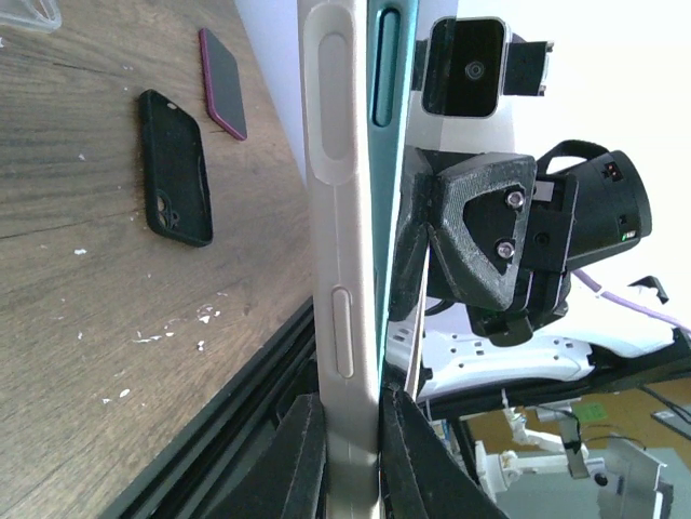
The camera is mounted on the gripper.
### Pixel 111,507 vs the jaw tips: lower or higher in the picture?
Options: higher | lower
lower

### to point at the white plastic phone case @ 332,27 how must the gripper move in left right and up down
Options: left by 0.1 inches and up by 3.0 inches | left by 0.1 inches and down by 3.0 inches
left by 0.1 inches and up by 3.0 inches

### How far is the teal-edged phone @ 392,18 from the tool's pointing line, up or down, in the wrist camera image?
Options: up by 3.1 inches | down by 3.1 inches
up by 3.1 inches

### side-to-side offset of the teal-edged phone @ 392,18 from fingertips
Right by 0.3 inches.

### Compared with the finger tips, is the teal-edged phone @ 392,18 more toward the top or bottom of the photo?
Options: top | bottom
top

